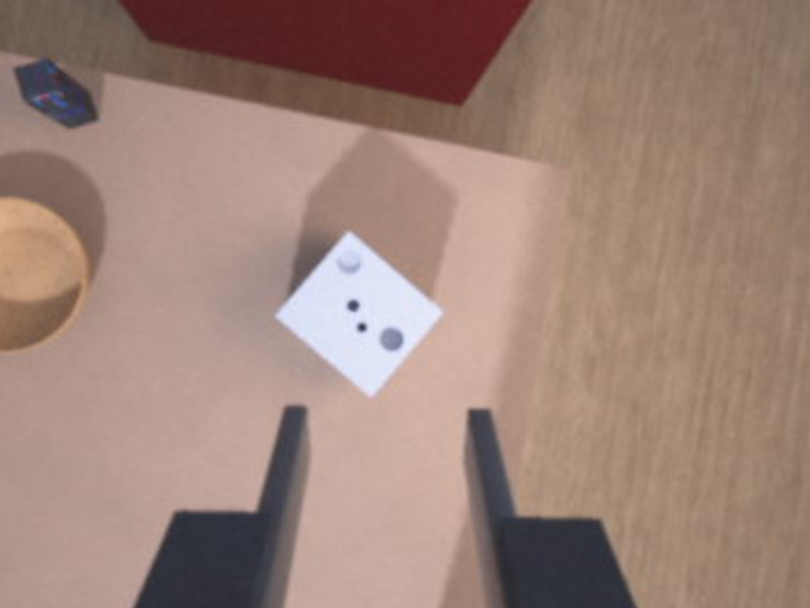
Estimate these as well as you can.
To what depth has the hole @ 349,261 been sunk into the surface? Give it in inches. Approximately 0.2 in
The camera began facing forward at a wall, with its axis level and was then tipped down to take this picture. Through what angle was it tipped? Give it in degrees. Approximately 83°
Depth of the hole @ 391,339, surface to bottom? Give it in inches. Approximately 0.5 in
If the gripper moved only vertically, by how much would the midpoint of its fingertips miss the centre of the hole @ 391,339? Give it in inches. Approximately 1.3 in
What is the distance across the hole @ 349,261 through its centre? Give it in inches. Approximately 0.8 in
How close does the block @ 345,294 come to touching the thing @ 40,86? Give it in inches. Approximately 9.5 in
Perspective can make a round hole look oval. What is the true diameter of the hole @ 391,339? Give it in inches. Approximately 0.8 in
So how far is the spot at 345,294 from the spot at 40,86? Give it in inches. Approximately 11.3 in
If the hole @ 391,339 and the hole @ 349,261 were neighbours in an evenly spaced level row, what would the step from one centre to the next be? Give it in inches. Approximately 2.8 in
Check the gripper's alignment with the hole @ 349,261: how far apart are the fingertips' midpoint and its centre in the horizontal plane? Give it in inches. Approximately 2.1 in
